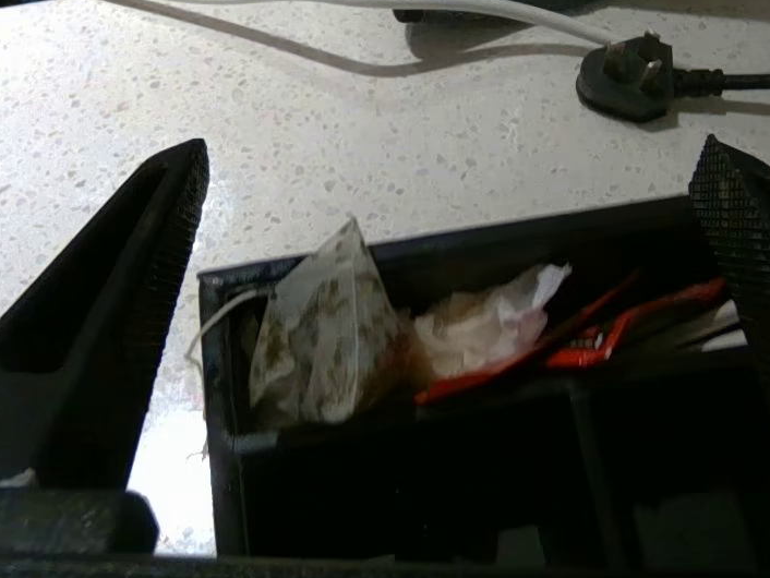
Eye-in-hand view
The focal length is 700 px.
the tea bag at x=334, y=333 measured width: 4 centimeters.
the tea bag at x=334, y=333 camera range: 15 centimeters.
